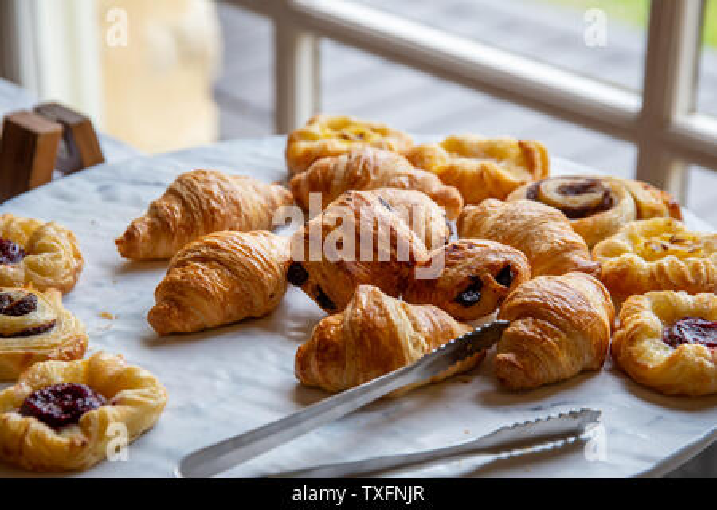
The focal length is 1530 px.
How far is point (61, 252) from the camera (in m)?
0.853
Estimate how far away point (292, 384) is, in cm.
78.0
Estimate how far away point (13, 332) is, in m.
0.776
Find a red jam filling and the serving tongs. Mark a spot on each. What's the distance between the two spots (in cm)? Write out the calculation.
Red jam filling: at (61, 404), depth ≈ 72.7 cm
Serving tongs: at (336, 407), depth ≈ 72.4 cm
Gap in the image plane ≈ 13.1 cm
Depth gap = 72.7 − 72.4 = 0.3 cm
Total distance = √(gap in the image plane² + depth gap²) = √(13.1² + 0.3²) = 13.1 cm
